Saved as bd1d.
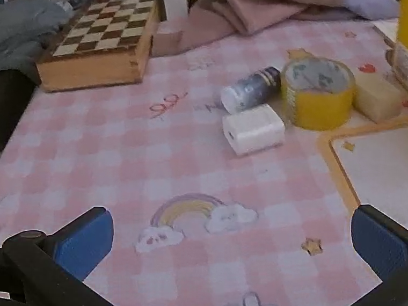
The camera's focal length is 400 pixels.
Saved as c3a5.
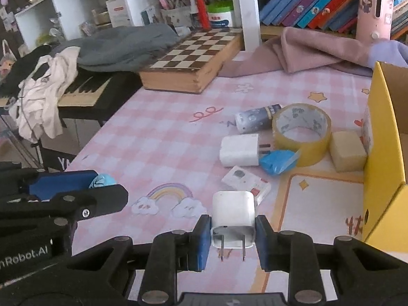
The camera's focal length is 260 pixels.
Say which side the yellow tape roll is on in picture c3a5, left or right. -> Right
